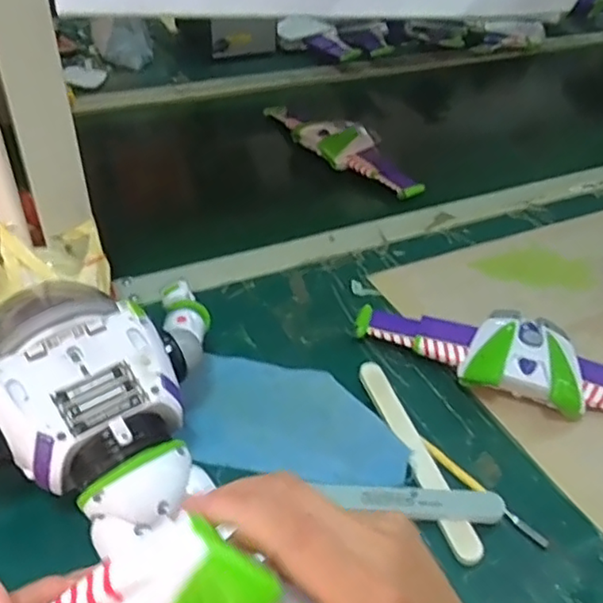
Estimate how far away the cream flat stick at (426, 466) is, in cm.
47.8
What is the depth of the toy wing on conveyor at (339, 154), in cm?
85.8
